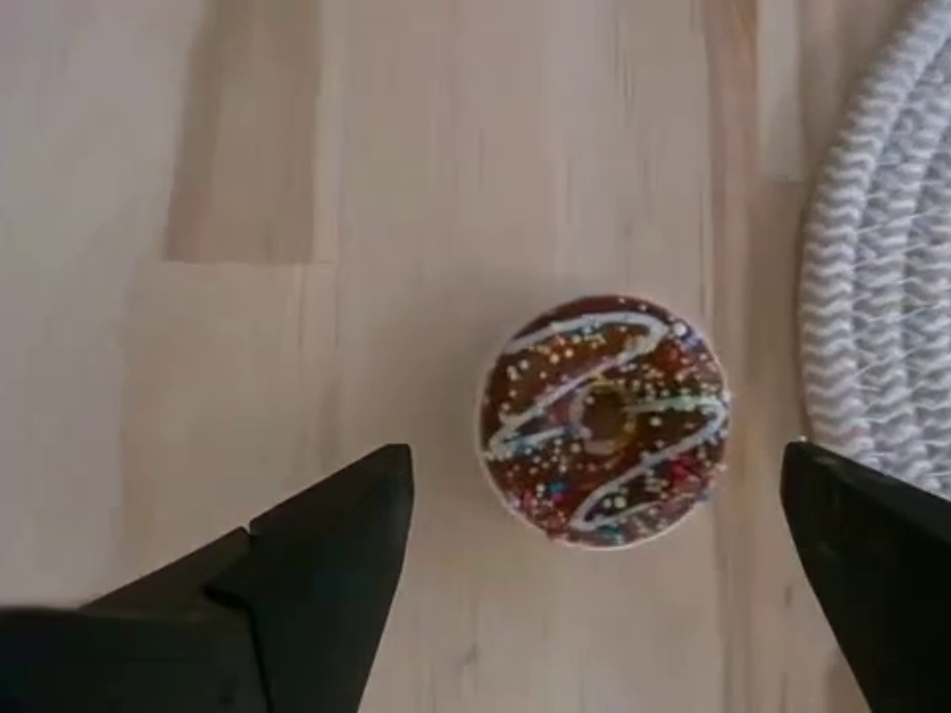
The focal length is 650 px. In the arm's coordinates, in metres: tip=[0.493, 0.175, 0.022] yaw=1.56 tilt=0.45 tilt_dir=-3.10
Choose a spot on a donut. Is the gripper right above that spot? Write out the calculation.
Donut: at (603, 414)
Going straight down, the gripper lands at: (607, 466)
Gap right in the image ≈ -0.001 m
Gap up in the image ≈ 0.009 m
Image right, in the arm's axes = (cos(yaw), sin(yaw)) = (cos(1.56), sin(1.56)) = (0.011, 1.000)
Image up, in the arm's axes = (-sin(yaw), cos(yaw)) = (-1.000, 0.011)
Move = gap right × image right + gap up × image up = -0.001 × (0.011, 1.000) + 0.009 × (-1.000, 0.011) = (-0.009, -0.001) m
Goal = tip + move = (0.493, 0.175) + (-0.009, -0.001) = (0.484, 0.174) m
Distance to move = √((-0.009)² + (-0.001)²) = 0.009 m
Lined up (within 0.02 m)? 0.009 < 0.02, so yes
